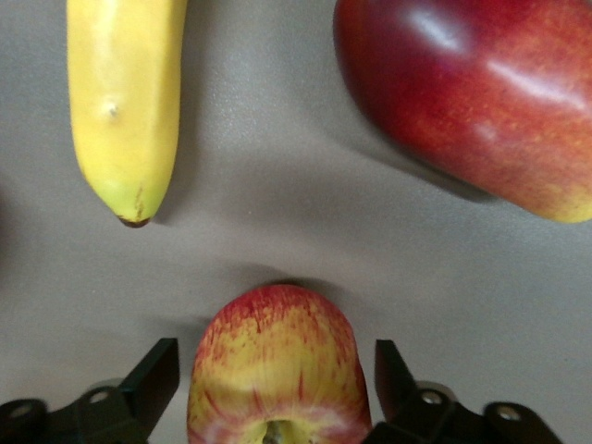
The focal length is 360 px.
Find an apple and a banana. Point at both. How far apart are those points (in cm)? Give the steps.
Apple: pixel (278, 375), depth ≈ 11.0 cm
Banana: pixel (124, 43), depth ≈ 11.2 cm
Difference in the image plane ≈ 11.4 cm
Depth difference = 11.2 - 11.0 = 0.2 cm
Straight-line distance = √(difference in the image plane² + depth difference²) = √(11.4² + 0.2²) = 11.4 cm
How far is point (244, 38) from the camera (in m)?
0.144
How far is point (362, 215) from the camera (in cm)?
16.1
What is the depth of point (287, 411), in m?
0.108
